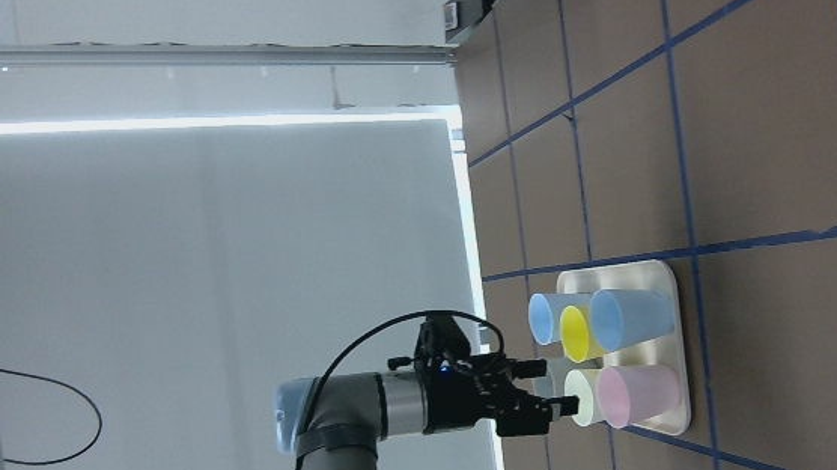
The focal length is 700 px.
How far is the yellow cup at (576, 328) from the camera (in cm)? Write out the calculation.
Real size ≈ 7.5 cm
Edge pixels: (569, 306), (587, 359)
Apparent size = √((587 - 569)² + (359 - 306)²) = 56 px
Distance from the camera = focal length · real size / apparent size = 700 · 7.5 / 56 = 93.8 cm
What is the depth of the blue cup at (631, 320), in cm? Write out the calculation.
Real size ≈ 10.0 cm
Edge pixels: (590, 320), (673, 320)
Apparent size = 673 - 590 = 83 px
Distance from the camera = focal length · real size / apparent size = 700 · 10.0 / 83 = 84.3 cm
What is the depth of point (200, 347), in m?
2.319
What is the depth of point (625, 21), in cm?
88.3
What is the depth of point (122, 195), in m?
2.260
